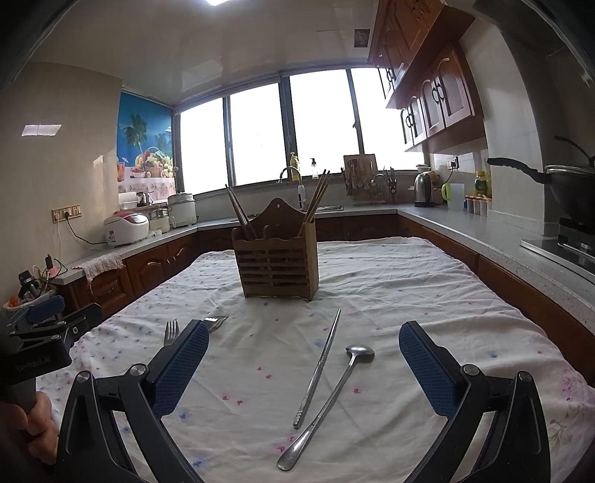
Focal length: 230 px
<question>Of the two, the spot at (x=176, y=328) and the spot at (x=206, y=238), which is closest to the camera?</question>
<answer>the spot at (x=176, y=328)</answer>
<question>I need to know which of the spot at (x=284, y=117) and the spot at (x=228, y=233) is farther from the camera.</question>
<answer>the spot at (x=284, y=117)</answer>
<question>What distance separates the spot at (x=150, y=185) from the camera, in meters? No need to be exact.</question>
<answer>1.8 m</answer>
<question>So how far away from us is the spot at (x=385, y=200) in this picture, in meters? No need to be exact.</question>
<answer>1.7 m</answer>
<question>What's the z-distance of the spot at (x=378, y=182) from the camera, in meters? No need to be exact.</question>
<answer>1.7 m</answer>
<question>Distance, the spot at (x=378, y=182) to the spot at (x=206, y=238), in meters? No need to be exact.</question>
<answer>1.4 m</answer>
